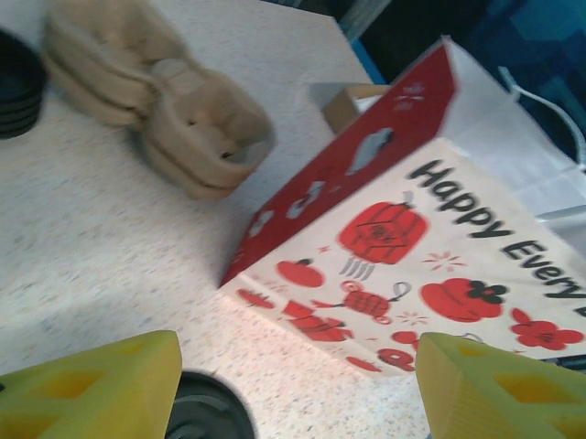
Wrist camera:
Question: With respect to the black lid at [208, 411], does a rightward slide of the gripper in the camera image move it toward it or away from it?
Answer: away from it

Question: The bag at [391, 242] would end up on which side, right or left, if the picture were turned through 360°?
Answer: right

